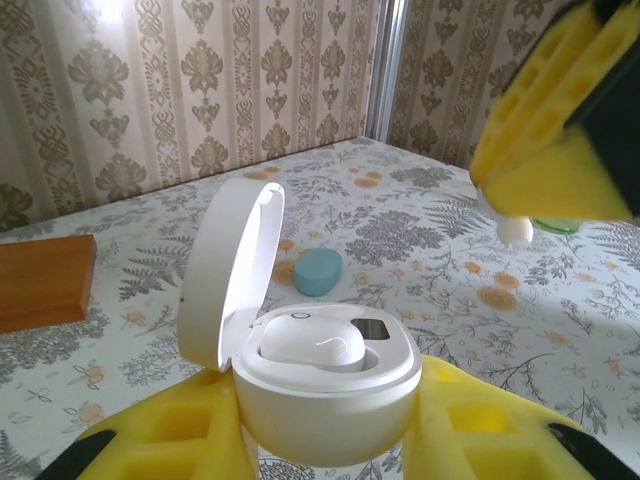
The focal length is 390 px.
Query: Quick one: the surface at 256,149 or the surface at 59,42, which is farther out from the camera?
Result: the surface at 256,149
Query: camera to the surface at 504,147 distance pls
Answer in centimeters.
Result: 13.8 centimetres
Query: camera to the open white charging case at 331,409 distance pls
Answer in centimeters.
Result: 6.4 centimetres
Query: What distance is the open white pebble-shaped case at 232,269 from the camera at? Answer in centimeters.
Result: 6.3 centimetres
